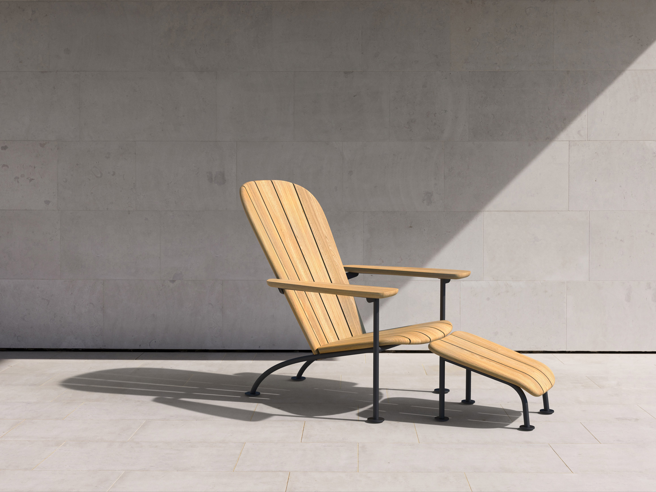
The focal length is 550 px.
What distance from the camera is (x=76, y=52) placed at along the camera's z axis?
13.6ft

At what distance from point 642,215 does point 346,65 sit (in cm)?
247

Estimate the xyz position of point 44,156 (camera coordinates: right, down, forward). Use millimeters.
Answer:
(-2142, -679, 4175)

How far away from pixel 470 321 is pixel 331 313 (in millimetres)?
1496

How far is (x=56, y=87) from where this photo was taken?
13.6 feet

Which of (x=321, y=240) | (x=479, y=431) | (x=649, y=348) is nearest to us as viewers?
(x=479, y=431)

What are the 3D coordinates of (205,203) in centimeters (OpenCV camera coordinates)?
(-93, -32, 417)

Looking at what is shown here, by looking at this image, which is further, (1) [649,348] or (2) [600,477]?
(1) [649,348]

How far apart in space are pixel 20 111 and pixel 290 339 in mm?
2661

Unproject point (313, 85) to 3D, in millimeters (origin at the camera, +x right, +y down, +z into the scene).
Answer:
(-107, -1205, 4126)

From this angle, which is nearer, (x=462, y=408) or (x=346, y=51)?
(x=462, y=408)

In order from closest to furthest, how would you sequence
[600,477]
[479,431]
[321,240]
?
[600,477] → [479,431] → [321,240]

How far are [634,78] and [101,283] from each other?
4265 millimetres

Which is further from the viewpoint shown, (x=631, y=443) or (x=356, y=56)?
(x=356, y=56)

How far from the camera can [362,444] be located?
2374 millimetres

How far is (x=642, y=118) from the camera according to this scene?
406 cm

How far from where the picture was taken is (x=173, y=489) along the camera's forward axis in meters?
1.97

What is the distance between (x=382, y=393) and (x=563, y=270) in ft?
6.17

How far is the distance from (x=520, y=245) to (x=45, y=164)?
3.64 metres

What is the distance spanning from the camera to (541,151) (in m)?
4.10

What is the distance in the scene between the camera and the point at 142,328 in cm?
422

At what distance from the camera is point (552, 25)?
4062 millimetres

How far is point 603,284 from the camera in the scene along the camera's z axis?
4.10 m
